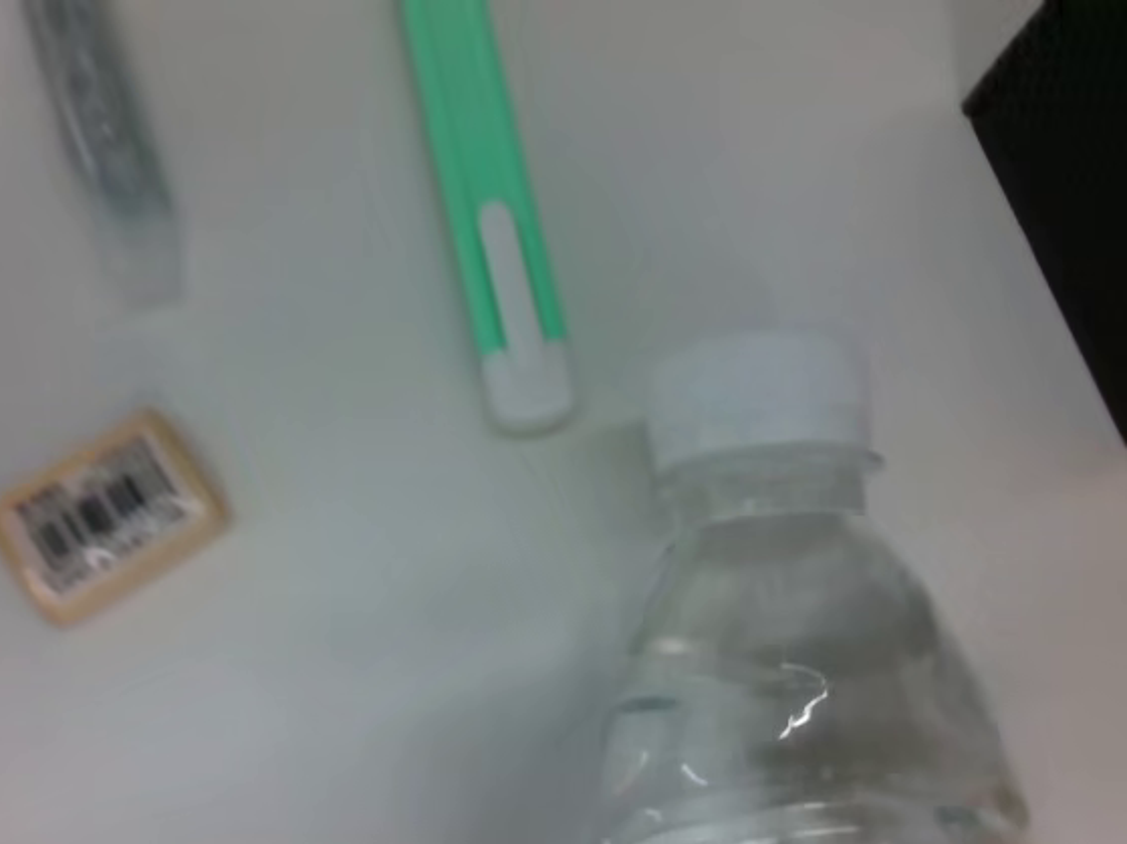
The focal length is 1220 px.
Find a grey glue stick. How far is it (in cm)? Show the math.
Pixel: (101, 119)
Edge pixels: (68, 159), (151, 132)
Size in pixels = sqrt((151 - 68)**2 + (159 - 132)**2) = 87 px
Physical size ~ 1.4 cm
Distance = focal length * physical size / size in pixels = 1220 * 1.4 / 87 = 19.6 cm
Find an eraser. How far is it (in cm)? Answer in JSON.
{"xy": [105, 516], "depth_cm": 19.3}
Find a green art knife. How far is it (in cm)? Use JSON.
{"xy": [484, 204], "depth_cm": 20.9}
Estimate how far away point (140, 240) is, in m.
0.213
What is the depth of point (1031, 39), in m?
0.202
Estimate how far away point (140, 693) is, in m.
0.198
